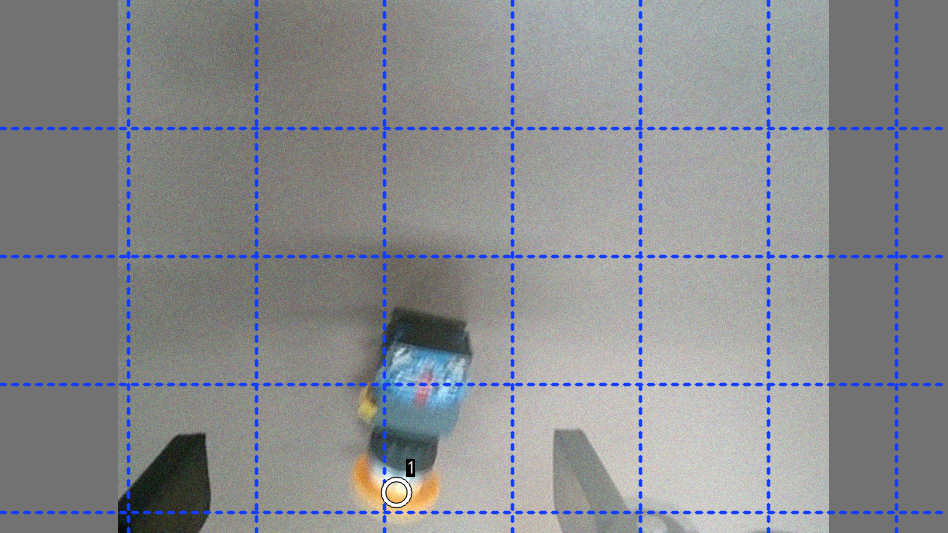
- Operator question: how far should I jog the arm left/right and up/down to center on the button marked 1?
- Right 0.2 centimeters / down 5.7 centimeters.
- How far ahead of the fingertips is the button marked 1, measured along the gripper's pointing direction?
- ~6.8 centimeters.
